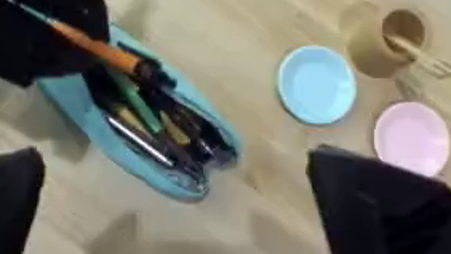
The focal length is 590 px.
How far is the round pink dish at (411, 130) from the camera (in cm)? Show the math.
Physical size ≈ 7.8 cm
Opposite edges: (376, 123), (450, 149)
Size in the image = √((450 - 376)² + (149 - 123)²) = 78 px
Depth = focal length × physical size / size in the image = 590 × 7.8 / 78 = 59.0 cm
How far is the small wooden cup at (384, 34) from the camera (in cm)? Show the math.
Physical size ≈ 6.8 cm
Opposite edges: (384, 10), (384, 77)
Size in the image = 77 - 10 = 67 px
Depth = focal length × physical size / size in the image = 590 × 6.8 / 67 = 59.9 cm
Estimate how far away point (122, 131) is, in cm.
52.3
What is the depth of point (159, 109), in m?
0.525
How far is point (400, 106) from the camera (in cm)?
58.3
